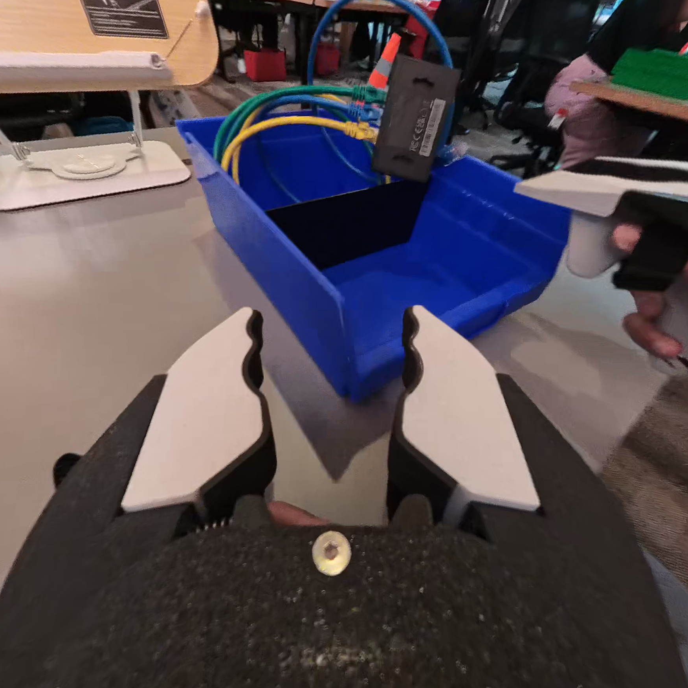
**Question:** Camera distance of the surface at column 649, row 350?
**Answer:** I'd estimate 0.211 m.

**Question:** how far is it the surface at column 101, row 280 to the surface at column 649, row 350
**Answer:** Best guess: 0.431 m.

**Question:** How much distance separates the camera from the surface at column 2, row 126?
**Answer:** The surface at column 2, row 126 sits about 1.201 m away.

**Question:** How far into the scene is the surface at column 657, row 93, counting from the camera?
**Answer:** 1.148 m.

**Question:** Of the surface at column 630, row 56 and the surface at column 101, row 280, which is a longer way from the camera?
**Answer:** The surface at column 630, row 56 is deeper.

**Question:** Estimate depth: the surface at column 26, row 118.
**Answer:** Looks like 1.220 m.

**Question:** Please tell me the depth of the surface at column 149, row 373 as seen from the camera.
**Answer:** I'd say 0.226 m.

